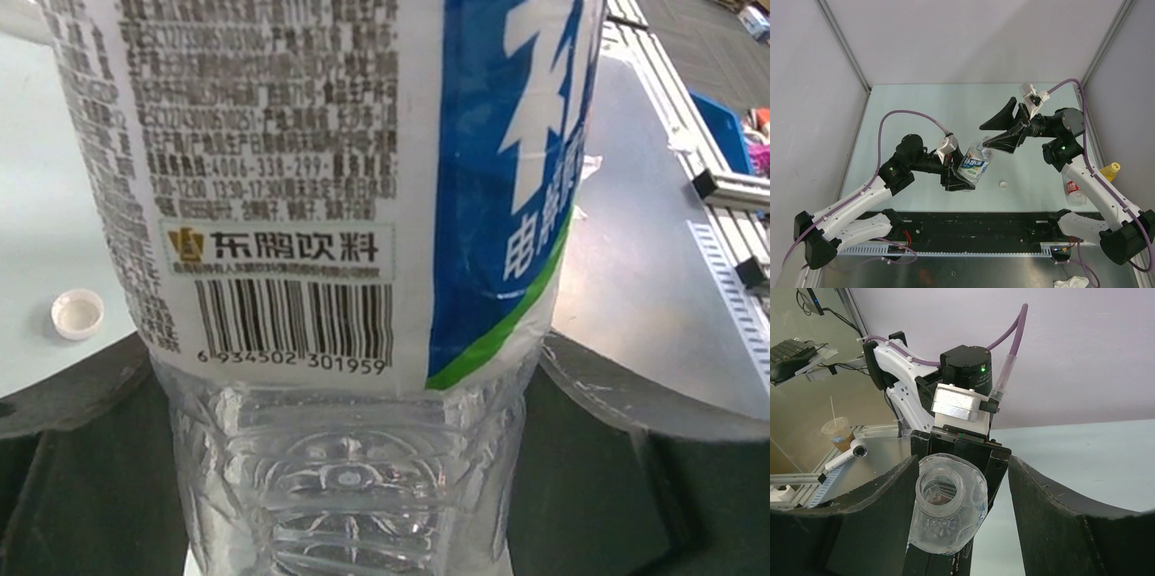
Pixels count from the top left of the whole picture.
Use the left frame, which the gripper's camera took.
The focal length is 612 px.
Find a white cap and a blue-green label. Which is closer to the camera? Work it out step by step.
White cap: at (80, 311), depth ~ 40.3 cm
Blue-green label: at (322, 141), depth ~ 6.2 cm
Depths: 6.2 < 40.3
Closer: blue-green label
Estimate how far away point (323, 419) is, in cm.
8.7
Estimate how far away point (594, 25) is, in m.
0.064
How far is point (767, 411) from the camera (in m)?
0.561
